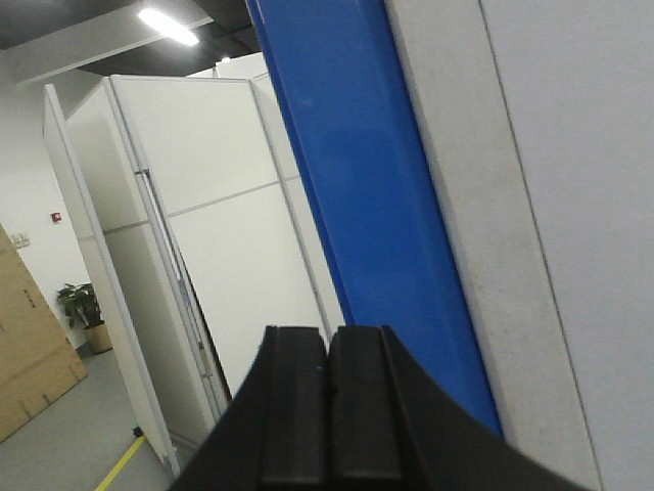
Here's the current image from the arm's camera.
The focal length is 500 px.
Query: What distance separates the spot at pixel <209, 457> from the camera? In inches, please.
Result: 3.1 inches.
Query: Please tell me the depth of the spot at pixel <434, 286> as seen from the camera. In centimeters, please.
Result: 21.4 centimeters.
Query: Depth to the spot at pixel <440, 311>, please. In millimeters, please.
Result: 216 millimeters.
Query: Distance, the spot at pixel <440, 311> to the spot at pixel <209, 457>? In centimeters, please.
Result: 15.3 centimeters.
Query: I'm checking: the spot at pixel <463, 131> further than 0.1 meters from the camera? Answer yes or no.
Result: Yes.
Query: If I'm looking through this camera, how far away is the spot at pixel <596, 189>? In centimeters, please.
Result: 24.1 centimeters.
